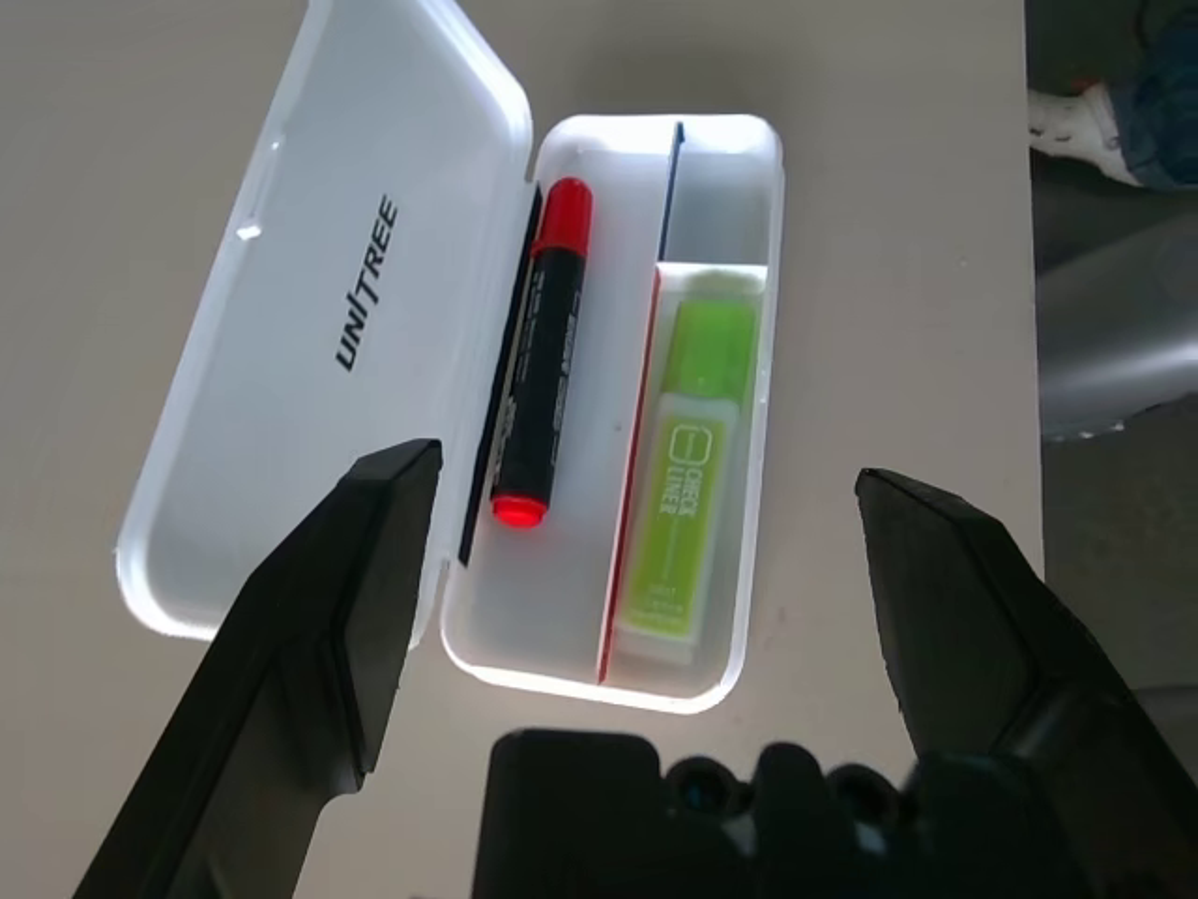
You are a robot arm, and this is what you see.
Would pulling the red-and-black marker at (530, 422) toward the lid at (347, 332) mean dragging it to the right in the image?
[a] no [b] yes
a
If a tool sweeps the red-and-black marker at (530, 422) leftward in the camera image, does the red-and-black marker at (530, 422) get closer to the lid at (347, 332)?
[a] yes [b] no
a
